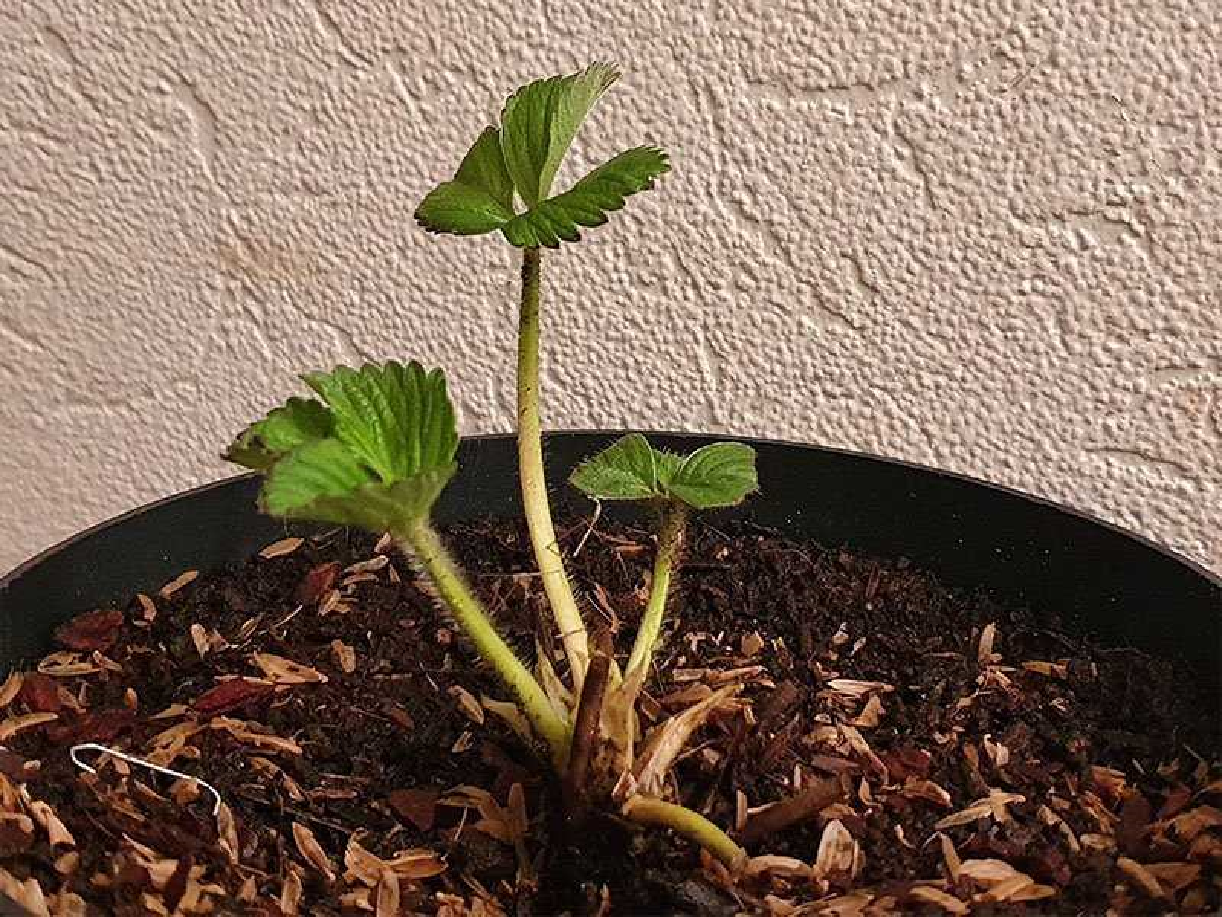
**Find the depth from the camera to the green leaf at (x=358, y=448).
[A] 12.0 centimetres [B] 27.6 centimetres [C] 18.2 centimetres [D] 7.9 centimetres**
B

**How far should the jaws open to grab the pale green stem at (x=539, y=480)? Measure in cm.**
0.3 centimetres

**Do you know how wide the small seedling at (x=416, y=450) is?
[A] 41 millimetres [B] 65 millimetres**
B

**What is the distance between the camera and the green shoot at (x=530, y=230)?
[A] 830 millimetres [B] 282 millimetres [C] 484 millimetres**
B

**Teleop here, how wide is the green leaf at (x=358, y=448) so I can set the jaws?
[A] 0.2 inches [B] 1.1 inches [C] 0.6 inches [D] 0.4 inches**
B

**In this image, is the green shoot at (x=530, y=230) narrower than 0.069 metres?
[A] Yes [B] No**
A

